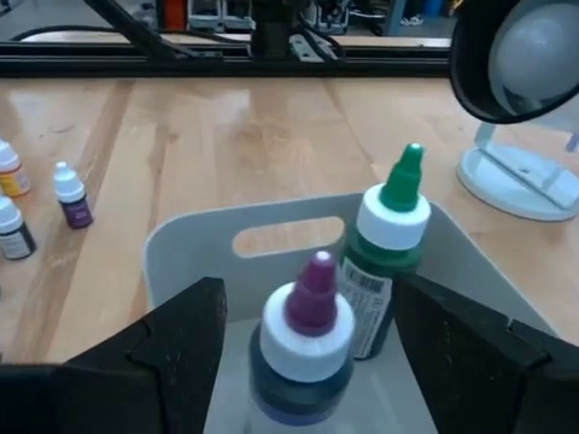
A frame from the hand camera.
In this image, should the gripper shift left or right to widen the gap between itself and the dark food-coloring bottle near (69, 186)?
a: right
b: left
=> a
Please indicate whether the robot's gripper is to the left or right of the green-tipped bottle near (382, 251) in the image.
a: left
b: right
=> a
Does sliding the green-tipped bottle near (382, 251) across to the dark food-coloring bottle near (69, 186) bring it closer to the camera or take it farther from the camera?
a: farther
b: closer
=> a
